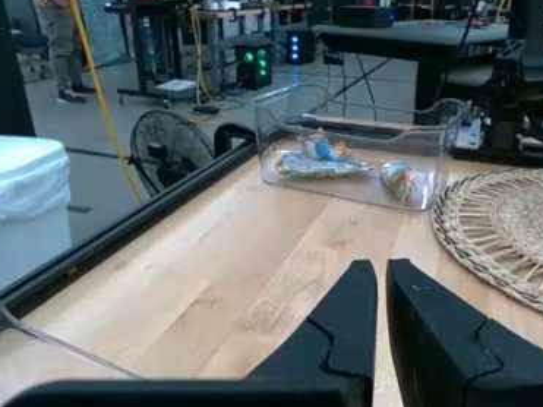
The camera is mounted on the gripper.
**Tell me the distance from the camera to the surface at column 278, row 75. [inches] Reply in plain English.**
The depth at the surface at column 278, row 75 is 192.1 inches.

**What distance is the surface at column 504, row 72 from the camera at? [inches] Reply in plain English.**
The distance between the lens and the surface at column 504, row 72 is 25.1 inches.

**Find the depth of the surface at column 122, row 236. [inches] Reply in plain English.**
The z-distance from the camera to the surface at column 122, row 236 is 20.0 inches.

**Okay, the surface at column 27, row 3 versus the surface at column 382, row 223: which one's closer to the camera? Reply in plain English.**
Comparing the surface at column 27, row 3 and the surface at column 382, row 223, the smaller distance from the camera belongs to the surface at column 382, row 223.

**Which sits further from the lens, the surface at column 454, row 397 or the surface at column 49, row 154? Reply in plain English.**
Of the surface at column 49, row 154 and the surface at column 454, row 397, the camera is farther from the surface at column 49, row 154.

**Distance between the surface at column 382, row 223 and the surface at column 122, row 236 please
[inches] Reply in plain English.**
The surface at column 122, row 236 lies at a distance from the surface at column 382, row 223 of about 11.0 inches.

